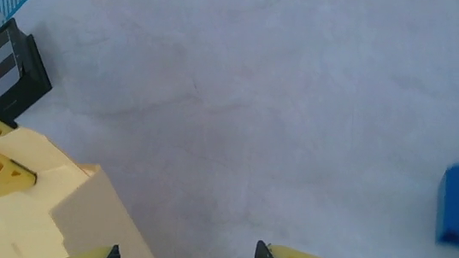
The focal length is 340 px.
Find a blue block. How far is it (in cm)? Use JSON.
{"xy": [447, 230], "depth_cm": 18.6}
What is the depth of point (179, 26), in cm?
42.2
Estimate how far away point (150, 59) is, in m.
0.415
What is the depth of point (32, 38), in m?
0.578
